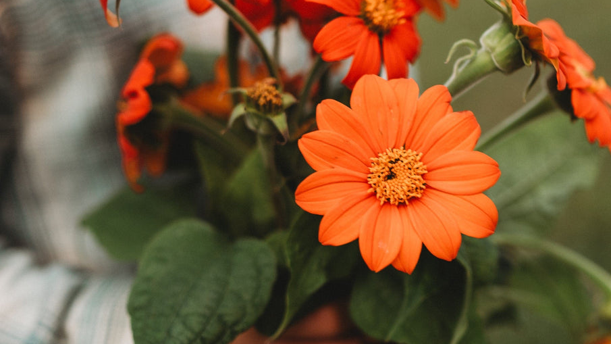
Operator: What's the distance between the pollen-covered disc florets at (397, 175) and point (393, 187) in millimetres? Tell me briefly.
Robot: Looks like 5 mm.
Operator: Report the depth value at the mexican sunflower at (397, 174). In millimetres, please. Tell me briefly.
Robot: Estimated at 357 mm.
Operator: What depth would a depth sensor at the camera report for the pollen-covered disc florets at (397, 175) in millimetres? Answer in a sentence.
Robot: It's 356 mm away.
